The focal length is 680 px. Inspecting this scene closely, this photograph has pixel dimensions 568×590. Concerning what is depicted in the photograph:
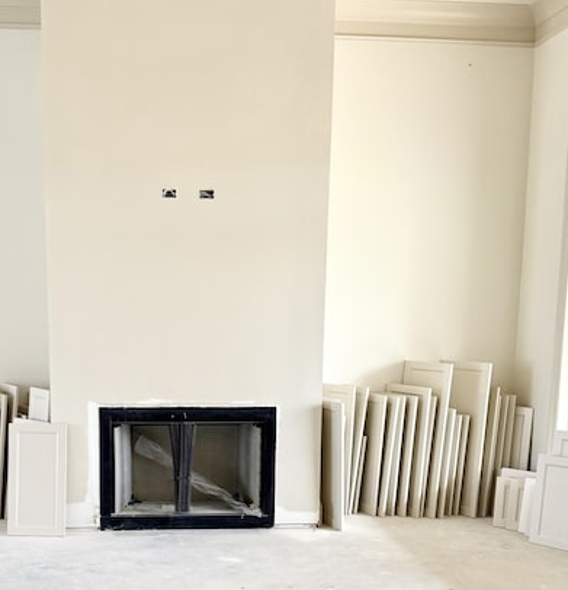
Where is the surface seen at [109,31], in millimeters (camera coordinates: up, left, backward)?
(1426, 945, -3630)

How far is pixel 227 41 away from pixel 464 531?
3.08 m

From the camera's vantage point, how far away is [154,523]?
371cm

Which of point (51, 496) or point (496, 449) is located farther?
point (496, 449)

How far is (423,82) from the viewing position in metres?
4.54

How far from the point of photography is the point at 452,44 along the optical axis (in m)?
4.56

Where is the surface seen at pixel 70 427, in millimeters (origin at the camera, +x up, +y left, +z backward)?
(-741, 1190, -3691)

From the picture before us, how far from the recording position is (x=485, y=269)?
466cm

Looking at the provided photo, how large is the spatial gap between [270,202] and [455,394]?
5.83 ft

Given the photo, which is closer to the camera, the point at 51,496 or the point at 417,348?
the point at 51,496

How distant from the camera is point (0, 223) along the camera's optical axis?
4.08 metres

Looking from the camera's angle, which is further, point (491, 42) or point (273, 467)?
point (491, 42)

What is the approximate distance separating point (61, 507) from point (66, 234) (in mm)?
1492

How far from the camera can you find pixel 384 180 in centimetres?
452

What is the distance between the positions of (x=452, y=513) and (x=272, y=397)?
1.42 metres

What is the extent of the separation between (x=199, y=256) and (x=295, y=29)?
136 centimetres

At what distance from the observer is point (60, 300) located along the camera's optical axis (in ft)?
12.0

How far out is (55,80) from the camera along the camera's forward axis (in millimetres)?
3592

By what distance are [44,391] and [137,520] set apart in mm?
906

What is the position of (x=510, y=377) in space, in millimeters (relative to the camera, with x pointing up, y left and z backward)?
(-548, -1494, -4698)

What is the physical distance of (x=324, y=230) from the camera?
12.8 feet
